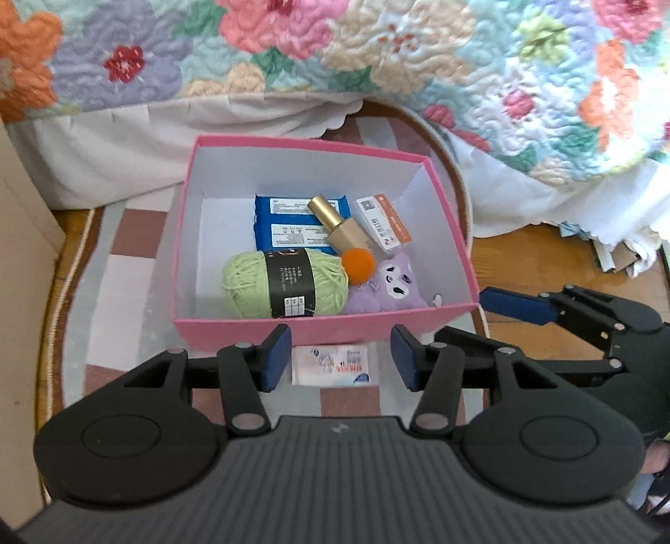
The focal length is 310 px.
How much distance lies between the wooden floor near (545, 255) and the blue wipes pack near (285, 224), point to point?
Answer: ~523 mm
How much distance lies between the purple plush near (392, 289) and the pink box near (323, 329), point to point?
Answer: ~116 mm
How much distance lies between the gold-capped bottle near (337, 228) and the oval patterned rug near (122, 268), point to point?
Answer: ~262 mm
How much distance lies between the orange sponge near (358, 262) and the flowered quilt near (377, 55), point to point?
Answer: ~228 mm
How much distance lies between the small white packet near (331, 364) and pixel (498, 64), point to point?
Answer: ~366 mm
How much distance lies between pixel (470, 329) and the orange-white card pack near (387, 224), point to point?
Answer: ~188 mm
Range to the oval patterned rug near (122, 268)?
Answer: 303 mm.
